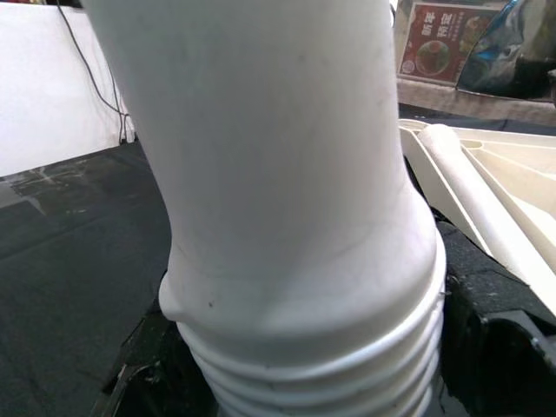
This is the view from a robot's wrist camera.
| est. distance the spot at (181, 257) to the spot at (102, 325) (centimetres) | 16.0 |
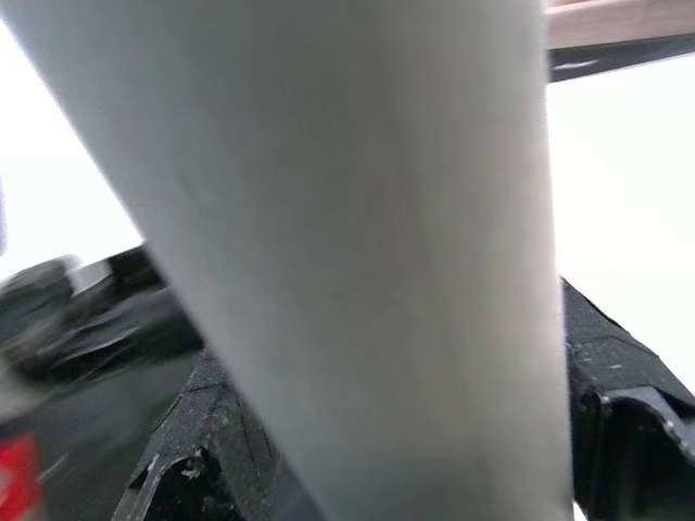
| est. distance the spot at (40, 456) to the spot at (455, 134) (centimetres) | 32.2 |
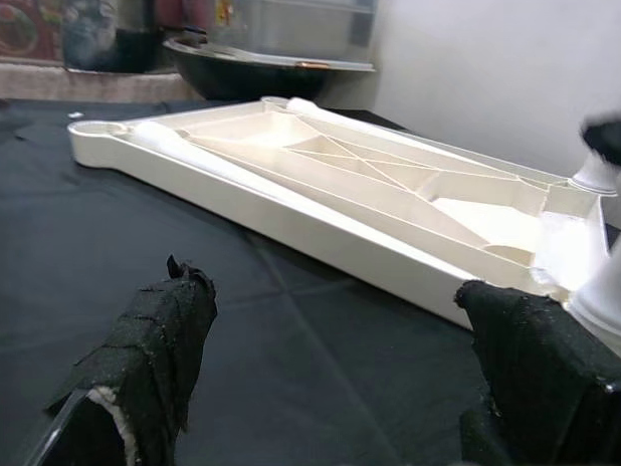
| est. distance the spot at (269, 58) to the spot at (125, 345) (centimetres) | 69.7 |
